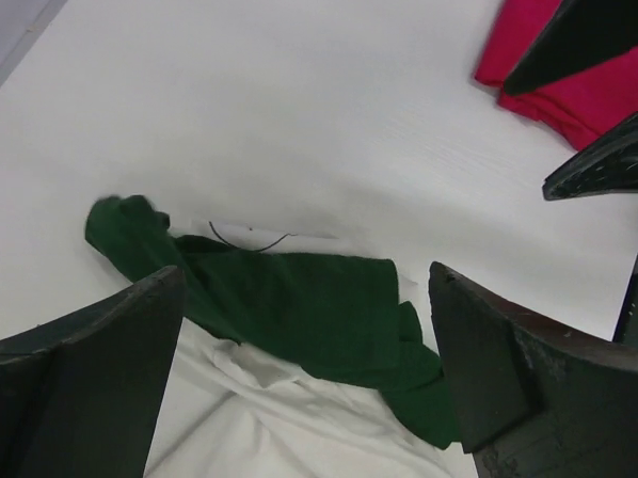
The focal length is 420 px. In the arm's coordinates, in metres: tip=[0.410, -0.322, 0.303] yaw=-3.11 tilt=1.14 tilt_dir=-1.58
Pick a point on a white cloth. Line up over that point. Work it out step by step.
White cloth: at (288, 424)
Going straight down, the gripper lands at: (285, 310)
Offset right in the image ~ 0.006 m
Offset up in the image ~ -0.101 m
Image right, in the arm's axes = (cos(yaw), sin(yaw)) = (cos(-3.11), sin(-3.11)) = (-1.000, -0.032)
Image up, in the arm's axes = (-sin(yaw), cos(yaw)) = (0.032, -1.000)
Move = offset right * image right + offset up * image up = 0.006 * (-1.000, -0.032) + (-0.101) * (0.032, -1.000) = (-0.009, 0.101) m
Goal = tip + move = (0.410, -0.322) + (-0.009, 0.101) = (0.401, -0.221) m
Length of the move = sqrt((-0.009)**2 + 0.101**2) = 0.101 m
Lined up already (within 0.02 m)? 0.101 >= 0.02, so no
